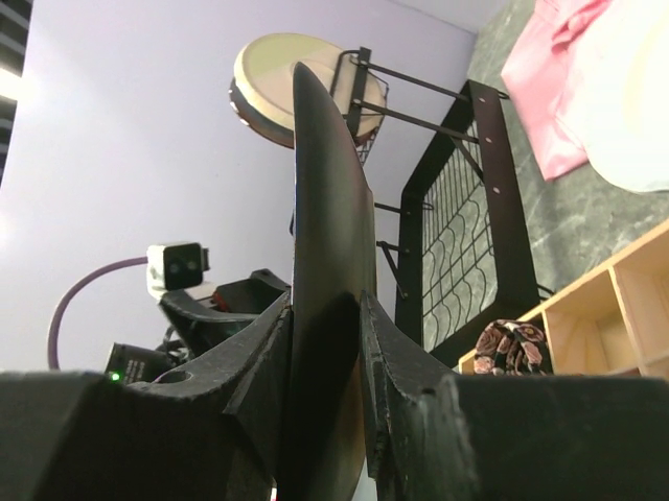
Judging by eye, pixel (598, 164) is 0.340 meters from the camera.
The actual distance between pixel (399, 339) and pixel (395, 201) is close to 0.826 meters.
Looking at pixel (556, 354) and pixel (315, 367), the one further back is pixel (556, 354).
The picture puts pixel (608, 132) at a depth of 0.344 meters.
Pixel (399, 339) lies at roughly 0.095 meters from the camera.
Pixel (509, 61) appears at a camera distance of 0.636 meters.
